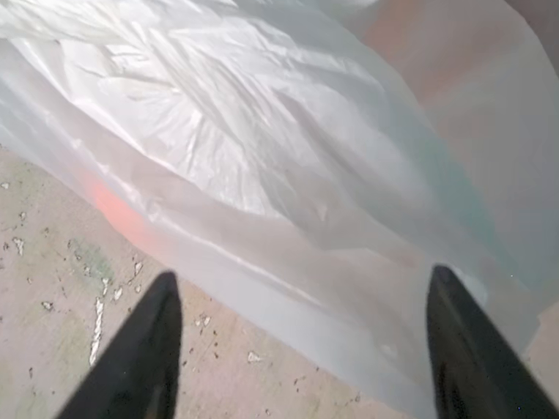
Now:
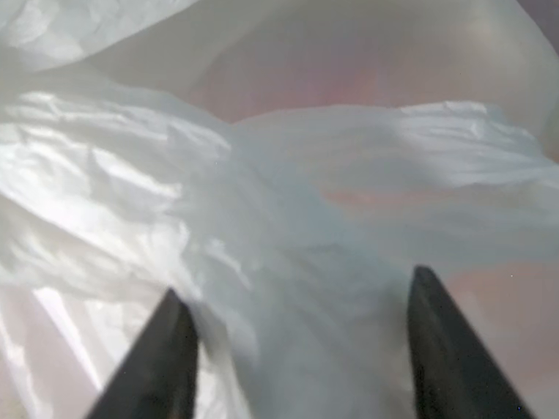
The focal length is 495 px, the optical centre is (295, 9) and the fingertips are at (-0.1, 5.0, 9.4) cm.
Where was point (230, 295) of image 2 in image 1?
[181, 16]
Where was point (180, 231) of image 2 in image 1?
out of view
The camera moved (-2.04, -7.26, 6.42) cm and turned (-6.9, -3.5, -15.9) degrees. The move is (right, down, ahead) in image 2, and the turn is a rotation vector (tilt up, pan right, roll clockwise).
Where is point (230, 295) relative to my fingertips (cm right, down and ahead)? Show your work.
In image 1: (181, 16)
Lens distortion: small
Without the rotation = (181, 16) rotated by (6.9, 3.5, 15.9) degrees = (222, -70)
Disparity in y = -70 - 295 = -365 px
Pixels from centre = -70 - 9 = -79 px
Depth = (focal length * move down - pixels from centre * move ahead) / disparity = (495 * (-7.26) - (-79) * 6.42) / (-365) = (-3593.7 - (-507.18)) / (-365) = -3086.52 / (-365) = 8.5 cm
Right of the camera: about -1.1 cm
Down from the camera: about 4.6 cm
Offset = (right, down, depth) - fingertips = (-1.1, 4.6, 8.5) - (-0.1, 5.0, 9.4) = (-1.0, -0.4, -0.9) cm
Between the fingers? yes
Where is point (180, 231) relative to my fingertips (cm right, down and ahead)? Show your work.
In image 1: out of view, so can't triangulate
Estimated depth: about 9.4 cm
Right of the camera: about -2.2 cm
Down from the camera: about 4.0 cm
Offset = (right, down, depth) - fingertips = (-2.2, 4.0, 9.4) - (-0.1, 5.0, 9.4) = (-2.1, -1.0, 0.0) cm
Between the fingers? maybe
